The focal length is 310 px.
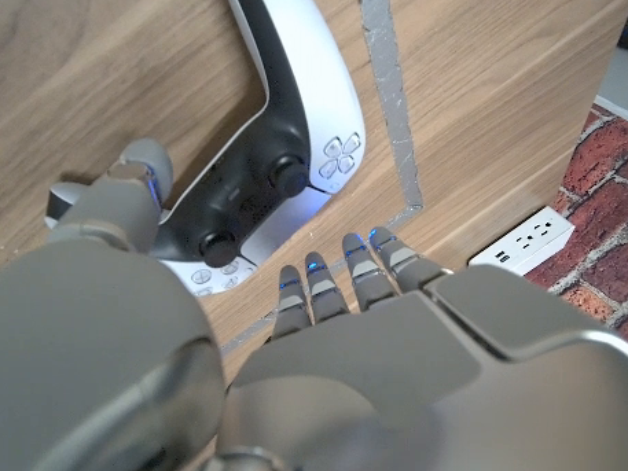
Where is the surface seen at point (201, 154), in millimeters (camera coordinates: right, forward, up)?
(-66, 179, 43)

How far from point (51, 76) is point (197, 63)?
60mm

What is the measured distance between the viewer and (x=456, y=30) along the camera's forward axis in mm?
203

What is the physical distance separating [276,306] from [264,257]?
14.2cm

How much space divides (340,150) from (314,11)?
0.187 ft

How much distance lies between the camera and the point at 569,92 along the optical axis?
0.301 metres

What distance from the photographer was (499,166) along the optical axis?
1.092ft

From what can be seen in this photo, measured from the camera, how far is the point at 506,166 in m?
0.340

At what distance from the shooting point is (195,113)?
16.4cm

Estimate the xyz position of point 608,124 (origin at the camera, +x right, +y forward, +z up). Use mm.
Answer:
(487, 520, 169)

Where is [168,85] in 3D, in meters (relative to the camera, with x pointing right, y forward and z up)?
(-0.072, 0.150, 0.067)

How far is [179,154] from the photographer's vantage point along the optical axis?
0.173m

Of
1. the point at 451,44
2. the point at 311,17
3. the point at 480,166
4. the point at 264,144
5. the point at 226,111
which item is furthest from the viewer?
the point at 480,166

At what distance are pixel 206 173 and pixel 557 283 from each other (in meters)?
0.539

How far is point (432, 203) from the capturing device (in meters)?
0.323

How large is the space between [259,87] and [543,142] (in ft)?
1.074

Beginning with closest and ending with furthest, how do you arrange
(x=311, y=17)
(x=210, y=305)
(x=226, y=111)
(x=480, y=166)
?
(x=311, y=17)
(x=226, y=111)
(x=210, y=305)
(x=480, y=166)

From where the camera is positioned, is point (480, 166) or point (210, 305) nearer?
point (210, 305)

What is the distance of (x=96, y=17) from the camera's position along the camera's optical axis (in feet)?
0.406

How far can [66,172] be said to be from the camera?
154 mm

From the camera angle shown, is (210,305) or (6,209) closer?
(6,209)

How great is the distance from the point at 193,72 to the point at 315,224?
146mm

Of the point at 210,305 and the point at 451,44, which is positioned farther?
the point at 210,305
